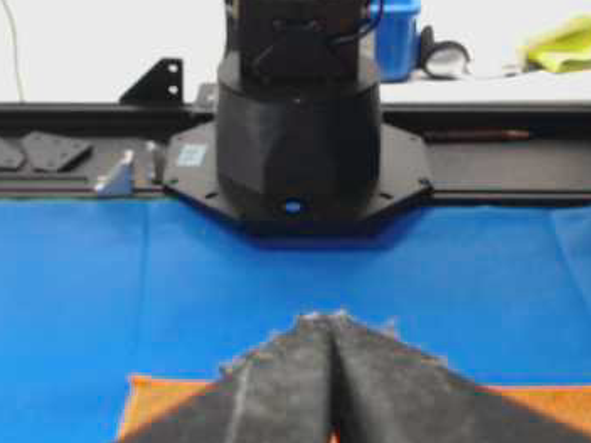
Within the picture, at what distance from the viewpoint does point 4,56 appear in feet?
3.85

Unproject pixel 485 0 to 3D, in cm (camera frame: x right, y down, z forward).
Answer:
(20.4, -23.6, 120.0)

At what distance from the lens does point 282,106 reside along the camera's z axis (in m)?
0.72

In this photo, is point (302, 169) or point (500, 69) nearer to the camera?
point (302, 169)

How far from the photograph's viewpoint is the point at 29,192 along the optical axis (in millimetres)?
822

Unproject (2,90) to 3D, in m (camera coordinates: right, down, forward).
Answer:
(-0.288, -0.129, 1.085)

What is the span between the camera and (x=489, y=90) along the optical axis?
105.5cm

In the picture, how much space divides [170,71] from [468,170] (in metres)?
0.26

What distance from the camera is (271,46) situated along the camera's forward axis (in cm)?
70.6

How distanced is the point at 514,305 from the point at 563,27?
53.1cm

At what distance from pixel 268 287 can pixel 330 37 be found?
163 millimetres

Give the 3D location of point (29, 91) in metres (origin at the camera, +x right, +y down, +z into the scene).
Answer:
(-0.260, -0.127, 1.079)

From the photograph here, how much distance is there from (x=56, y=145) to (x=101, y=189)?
98 millimetres

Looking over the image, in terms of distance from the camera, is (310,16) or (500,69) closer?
(310,16)

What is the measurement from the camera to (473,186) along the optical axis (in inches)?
32.45

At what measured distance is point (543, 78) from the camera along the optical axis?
42.81 inches

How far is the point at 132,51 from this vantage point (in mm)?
1202

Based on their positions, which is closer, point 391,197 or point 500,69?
point 391,197

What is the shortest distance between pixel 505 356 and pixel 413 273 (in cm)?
10.2

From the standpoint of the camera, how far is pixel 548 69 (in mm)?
1112

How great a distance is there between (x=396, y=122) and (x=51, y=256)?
315mm
